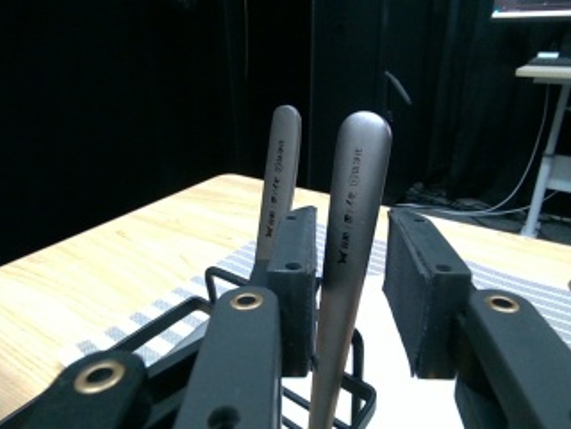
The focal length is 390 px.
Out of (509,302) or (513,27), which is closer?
(509,302)

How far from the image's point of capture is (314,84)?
1499 mm

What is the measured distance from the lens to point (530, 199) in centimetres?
173.7

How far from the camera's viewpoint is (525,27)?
5.117ft

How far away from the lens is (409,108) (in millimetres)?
1712

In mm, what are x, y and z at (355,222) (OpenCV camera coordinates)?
(15, 2, 80)

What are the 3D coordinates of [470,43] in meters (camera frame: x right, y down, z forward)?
(0.853, -0.787, 1.712)

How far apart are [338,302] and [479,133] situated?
199.4cm

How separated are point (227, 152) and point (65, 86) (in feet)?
1.930

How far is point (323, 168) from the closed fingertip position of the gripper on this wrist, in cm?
153.8

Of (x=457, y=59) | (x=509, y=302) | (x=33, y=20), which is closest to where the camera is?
(x=509, y=302)

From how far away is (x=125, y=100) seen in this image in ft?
4.181

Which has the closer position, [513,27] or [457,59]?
[513,27]

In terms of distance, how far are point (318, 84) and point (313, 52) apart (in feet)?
0.481

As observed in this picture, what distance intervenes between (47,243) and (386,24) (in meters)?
1.308

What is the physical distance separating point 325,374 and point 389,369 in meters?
0.205

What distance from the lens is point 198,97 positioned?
4.880 ft

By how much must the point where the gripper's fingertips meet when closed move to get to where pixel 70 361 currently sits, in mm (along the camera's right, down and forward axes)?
(-181, 106, 197)

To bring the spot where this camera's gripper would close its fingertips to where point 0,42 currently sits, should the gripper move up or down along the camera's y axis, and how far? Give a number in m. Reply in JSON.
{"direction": "up", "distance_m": 0.423}

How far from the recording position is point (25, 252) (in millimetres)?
1155

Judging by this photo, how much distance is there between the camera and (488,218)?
5.831 feet

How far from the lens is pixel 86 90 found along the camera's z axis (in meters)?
1.173

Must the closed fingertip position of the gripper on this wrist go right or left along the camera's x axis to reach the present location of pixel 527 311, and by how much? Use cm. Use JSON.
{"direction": "right", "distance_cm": 2.3}

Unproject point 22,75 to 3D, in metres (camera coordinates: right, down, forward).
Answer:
(-0.667, -0.353, 1.044)

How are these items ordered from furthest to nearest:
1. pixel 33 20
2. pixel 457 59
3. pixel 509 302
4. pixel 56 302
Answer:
pixel 457 59 > pixel 33 20 > pixel 56 302 > pixel 509 302

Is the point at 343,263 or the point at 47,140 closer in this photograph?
the point at 343,263
